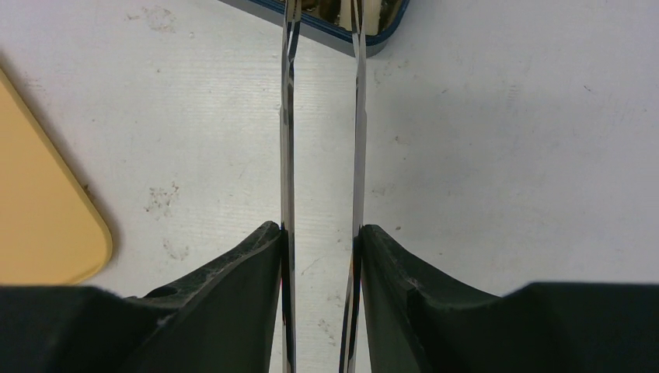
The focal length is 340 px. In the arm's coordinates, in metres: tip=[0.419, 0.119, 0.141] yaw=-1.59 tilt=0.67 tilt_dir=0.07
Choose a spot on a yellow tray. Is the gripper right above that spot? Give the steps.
Yellow tray: pixel (56, 241)
Where the gripper would land: (333, 176)
Gap right in the image ≈ -0.249 m
Gap up in the image ≈ -0.063 m
Image right, in the arm's axes = (cos(yaw), sin(yaw)) = (cos(-1.59), sin(-1.59)) = (-0.019, -1.000)
Image up, in the arm's axes = (-sin(yaw), cos(yaw)) = (1.000, -0.019)
Move = gap right * image right + gap up * image up = -0.249 * (-0.019, -1.000) + (-0.063) * (1.000, -0.019) = (-0.058, 0.250) m
Goal = tip + move = (0.419, 0.119) + (-0.058, 0.250) = (0.361, 0.369) m
Length of the move = sqrt((-0.058)^2 + 0.250^2) = 0.257 m
Lined up (within 0.02 m)? 0.257 >= 0.02, so no
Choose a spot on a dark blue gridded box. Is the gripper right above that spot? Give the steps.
Dark blue gridded box: pixel (321, 29)
Where the gripper would land: (333, 176)
Gap right in the image ≈ -0.006 m
Gap up in the image ≈ 0.100 m
Image right, in the arm's axes = (cos(yaw), sin(yaw)) = (cos(-1.59), sin(-1.59)) = (-0.019, -1.000)
Image up, in the arm's axes = (-sin(yaw), cos(yaw)) = (1.000, -0.019)
Move = gap right * image right + gap up * image up = -0.006 * (-0.019, -1.000) + 0.100 * (1.000, -0.019) = (0.100, 0.004) m
Goal = tip + move = (0.419, 0.119) + (0.100, 0.004) = (0.519, 0.123) m
Length of the move = sqrt(0.100^2 + 0.004^2) = 0.100 m
Lined up (within 0.02 m)? 0.100 >= 0.02, so no
